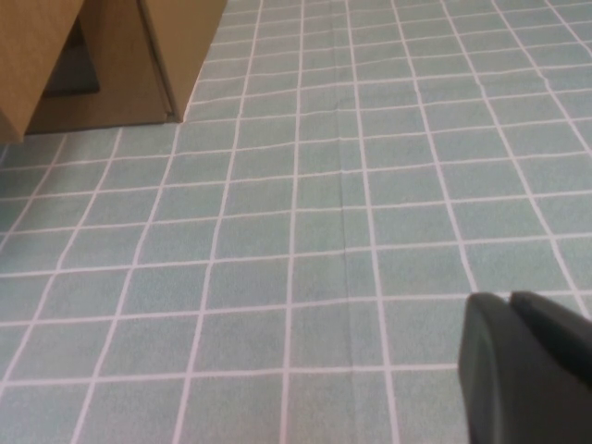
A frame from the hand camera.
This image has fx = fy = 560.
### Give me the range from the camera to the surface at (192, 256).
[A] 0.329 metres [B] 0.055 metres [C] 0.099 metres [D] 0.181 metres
[A] 0.329 metres

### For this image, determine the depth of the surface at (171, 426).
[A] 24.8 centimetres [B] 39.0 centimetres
[A] 24.8 centimetres

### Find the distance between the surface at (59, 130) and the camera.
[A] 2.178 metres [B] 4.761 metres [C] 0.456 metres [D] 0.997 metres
[C] 0.456 metres

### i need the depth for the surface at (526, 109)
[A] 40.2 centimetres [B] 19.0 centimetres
[A] 40.2 centimetres

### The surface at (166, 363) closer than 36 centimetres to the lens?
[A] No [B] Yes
[B] Yes

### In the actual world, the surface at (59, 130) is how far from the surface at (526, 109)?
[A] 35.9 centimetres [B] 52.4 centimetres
[A] 35.9 centimetres

